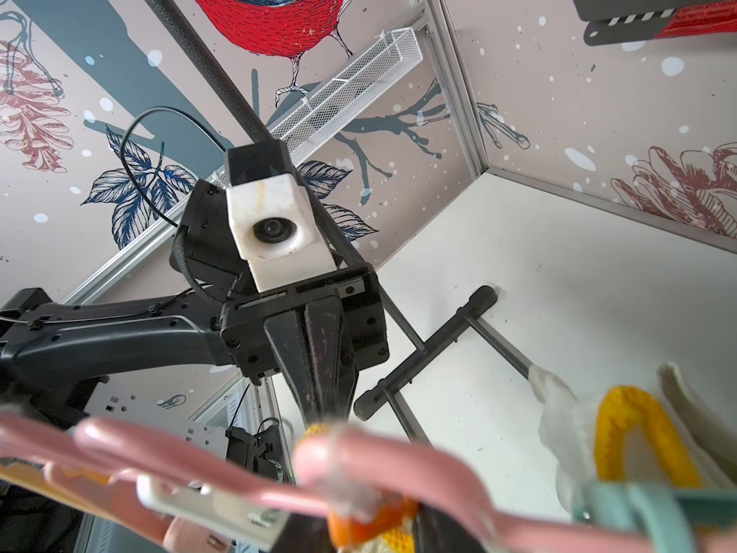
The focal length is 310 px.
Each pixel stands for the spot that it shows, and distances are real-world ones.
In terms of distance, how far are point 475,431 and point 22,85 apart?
0.805 metres

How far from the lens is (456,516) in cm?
6.6

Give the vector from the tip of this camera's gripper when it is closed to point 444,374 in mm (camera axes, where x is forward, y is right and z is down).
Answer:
(424, 126, 103)

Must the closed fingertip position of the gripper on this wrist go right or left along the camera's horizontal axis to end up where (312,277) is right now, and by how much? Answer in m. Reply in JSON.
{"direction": "left", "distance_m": 0.039}

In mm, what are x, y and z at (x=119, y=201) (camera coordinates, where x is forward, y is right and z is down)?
(561, -446, -126)

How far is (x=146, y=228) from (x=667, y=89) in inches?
33.83

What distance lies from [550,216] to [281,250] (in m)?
0.600

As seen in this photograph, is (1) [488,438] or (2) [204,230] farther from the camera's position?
(1) [488,438]

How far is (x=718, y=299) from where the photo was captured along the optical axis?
1.270 feet

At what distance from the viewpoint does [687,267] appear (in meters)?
0.426

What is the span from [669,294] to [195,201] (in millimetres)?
576

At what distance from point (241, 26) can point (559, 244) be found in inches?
25.81

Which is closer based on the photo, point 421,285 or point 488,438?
point 488,438

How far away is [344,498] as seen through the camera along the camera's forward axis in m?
0.075

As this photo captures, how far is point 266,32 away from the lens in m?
0.543

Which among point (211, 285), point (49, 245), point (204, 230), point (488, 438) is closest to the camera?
point (204, 230)

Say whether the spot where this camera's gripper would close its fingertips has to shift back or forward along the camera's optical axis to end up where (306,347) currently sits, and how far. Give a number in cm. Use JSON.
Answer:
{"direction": "forward", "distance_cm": 7.7}

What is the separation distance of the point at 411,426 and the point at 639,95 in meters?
0.570

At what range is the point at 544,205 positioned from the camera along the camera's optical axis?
0.623m

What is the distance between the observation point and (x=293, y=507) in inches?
2.76

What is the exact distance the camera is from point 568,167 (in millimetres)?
613

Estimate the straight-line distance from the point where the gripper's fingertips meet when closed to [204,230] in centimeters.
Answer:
20.2

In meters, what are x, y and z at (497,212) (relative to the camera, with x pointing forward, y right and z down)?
(0.676, 0.283, -0.131)

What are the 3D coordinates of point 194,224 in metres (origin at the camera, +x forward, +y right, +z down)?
(0.229, -0.128, -0.036)

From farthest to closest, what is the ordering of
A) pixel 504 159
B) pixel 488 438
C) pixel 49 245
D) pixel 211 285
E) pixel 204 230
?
pixel 504 159 → pixel 49 245 → pixel 488 438 → pixel 211 285 → pixel 204 230

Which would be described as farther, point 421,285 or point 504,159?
point 504,159

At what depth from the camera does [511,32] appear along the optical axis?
0.533 metres
